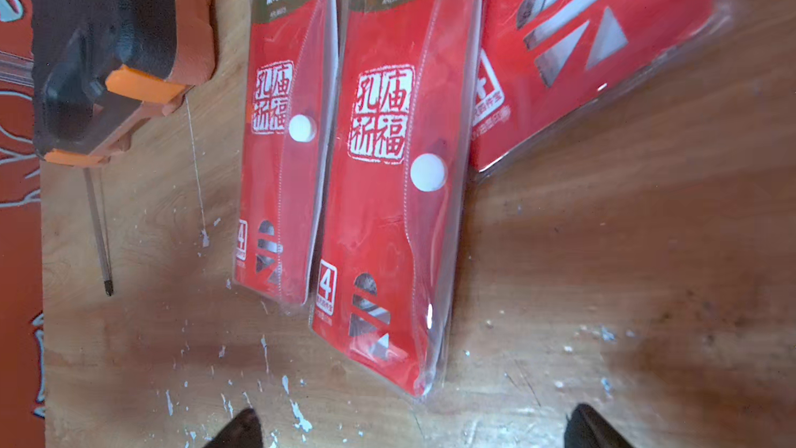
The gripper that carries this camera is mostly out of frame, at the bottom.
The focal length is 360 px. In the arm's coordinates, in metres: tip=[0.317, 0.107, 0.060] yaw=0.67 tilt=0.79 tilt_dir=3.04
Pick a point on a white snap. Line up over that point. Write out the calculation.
White snap: at (426, 167)
Spot straight below the gripper: (494, 374)
Offset right in the picture: about -0.019 m
Offset up in the picture: about 0.071 m
Picture right, in the arm's axes = (cos(yaw), sin(yaw)) = (cos(0.67), sin(0.67)) = (0.784, 0.621)
Picture up, in the arm's axes = (-sin(yaw), cos(yaw)) = (-0.621, 0.784)
Move = offset right * picture right + offset up * picture up = -0.019 * (0.784, 0.621) + 0.071 * (-0.621, 0.784) = (-0.059, 0.044) m
Goal = tip + move = (0.317, 0.107) + (-0.059, 0.044) = (0.258, 0.151) m
Distance to move = sqrt((-0.059)^2 + 0.044^2) = 0.074 m
Lined up already (within 0.02 m)? 0.074 >= 0.02, so no
